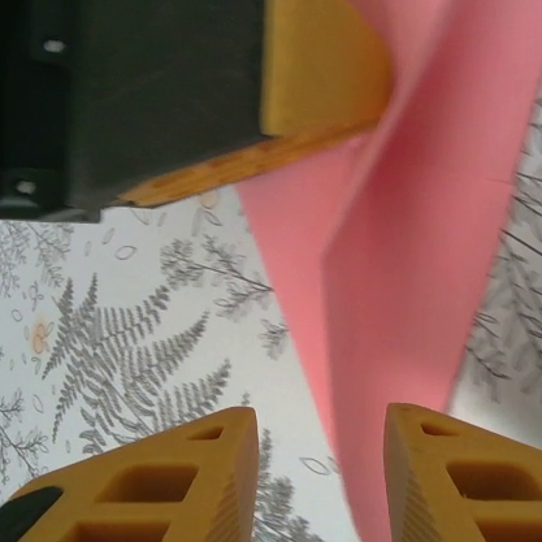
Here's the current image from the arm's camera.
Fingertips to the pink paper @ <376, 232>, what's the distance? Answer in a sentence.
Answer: Distance from the claw tips to the pink paper @ <376, 232> is estimated at 5.6 centimetres.
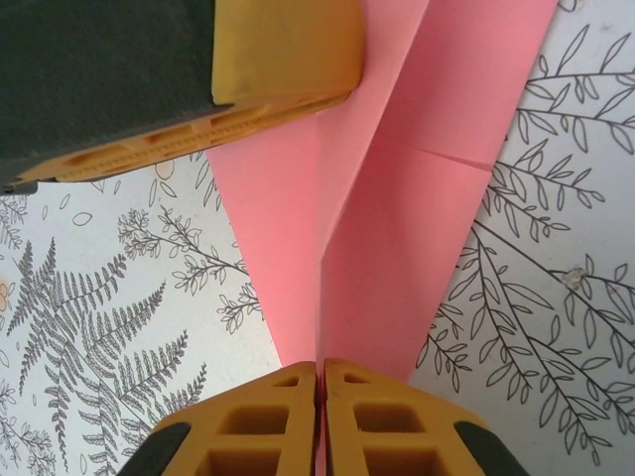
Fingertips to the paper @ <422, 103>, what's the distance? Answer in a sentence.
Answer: Distance from the claw tips to the paper @ <422, 103> is estimated at 6.7 centimetres.
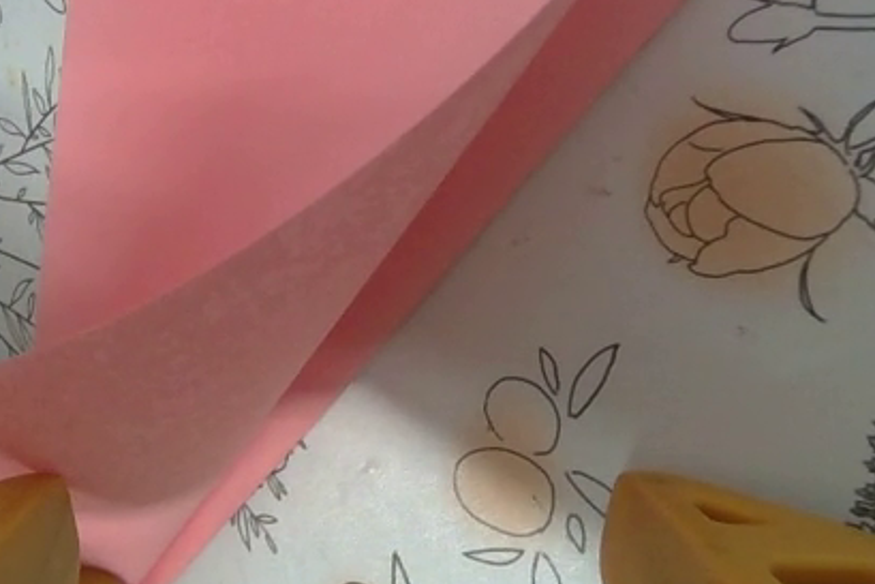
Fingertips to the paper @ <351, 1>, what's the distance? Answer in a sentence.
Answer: Distance from the claw tips to the paper @ <351, 1> is estimated at 6.0 centimetres.
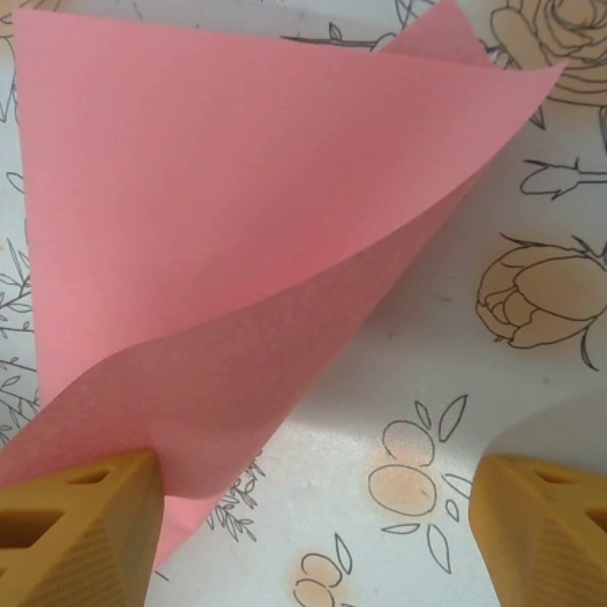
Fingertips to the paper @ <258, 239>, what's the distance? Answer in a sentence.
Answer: Distance from the claw tips to the paper @ <258, 239> is estimated at 4.3 centimetres.
